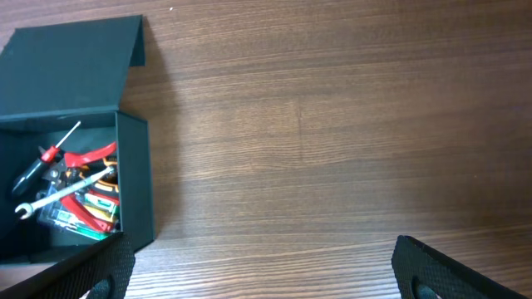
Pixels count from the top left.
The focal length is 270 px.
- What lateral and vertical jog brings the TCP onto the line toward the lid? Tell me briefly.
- 0.274 m left and 0.028 m up, then it's aligned.
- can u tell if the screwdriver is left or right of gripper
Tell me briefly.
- I'm going with left.
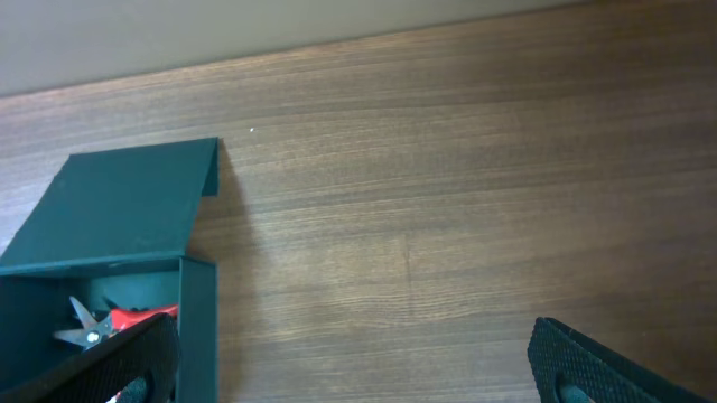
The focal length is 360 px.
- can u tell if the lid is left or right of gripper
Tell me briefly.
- I'm going with left.
